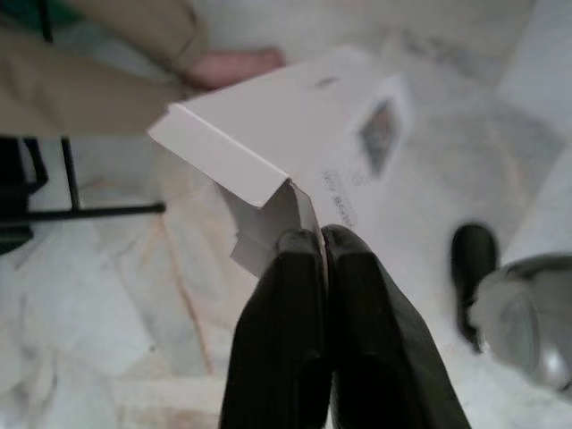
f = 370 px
What is the true 3D distance from the spot at pixel 459,175 to the white cardboard box @ 295,143?
1) 15 in
2) 10 in
3) 7 in
4) 22 in
4
Depth check: which is nearer the camera, the white cardboard box @ 295,143 or the spot at pixel 459,175?
1) the white cardboard box @ 295,143
2) the spot at pixel 459,175
1
nearer the camera? the spot at pixel 341,282 or the spot at pixel 166,382
1) the spot at pixel 166,382
2) the spot at pixel 341,282
2
Need the camera-distance difference: the spot at pixel 93,172 minus the spot at pixel 340,164.
1) 58 in
2) 29 in
2
